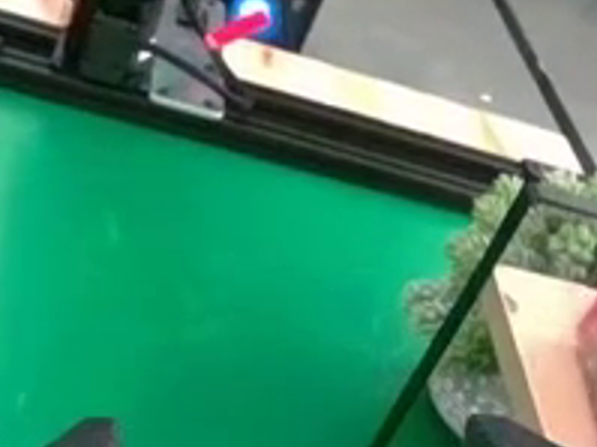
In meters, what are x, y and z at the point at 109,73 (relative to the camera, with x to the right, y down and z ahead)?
(-0.124, -0.096, 0.639)

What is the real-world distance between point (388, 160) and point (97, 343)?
308 mm

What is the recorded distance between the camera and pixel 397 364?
0.543 metres

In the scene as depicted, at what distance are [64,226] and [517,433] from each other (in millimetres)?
464

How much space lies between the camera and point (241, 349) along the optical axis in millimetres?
508

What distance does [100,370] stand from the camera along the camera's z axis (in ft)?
1.501

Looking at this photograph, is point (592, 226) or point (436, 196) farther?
point (436, 196)

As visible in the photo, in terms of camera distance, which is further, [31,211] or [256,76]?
[256,76]

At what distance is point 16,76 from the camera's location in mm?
630

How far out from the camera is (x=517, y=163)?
29.99 inches

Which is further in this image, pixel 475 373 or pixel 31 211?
pixel 31 211

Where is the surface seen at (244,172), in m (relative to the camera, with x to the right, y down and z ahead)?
(-0.037, -0.033, 0.653)

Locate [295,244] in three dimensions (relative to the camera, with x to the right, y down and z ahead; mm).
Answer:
(-3, 14, 606)

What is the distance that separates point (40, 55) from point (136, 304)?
23.1 centimetres

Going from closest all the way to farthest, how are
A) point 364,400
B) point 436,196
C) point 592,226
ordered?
point 592,226 < point 364,400 < point 436,196

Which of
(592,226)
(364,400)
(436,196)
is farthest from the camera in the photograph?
(436,196)

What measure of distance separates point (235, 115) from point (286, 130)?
37mm

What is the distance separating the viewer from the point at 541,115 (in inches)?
128.24

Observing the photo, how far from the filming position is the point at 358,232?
0.643 meters

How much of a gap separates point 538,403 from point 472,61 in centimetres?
320.5

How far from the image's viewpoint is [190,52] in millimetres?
674

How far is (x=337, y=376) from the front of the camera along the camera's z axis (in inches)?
20.34

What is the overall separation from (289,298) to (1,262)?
16.1 centimetres
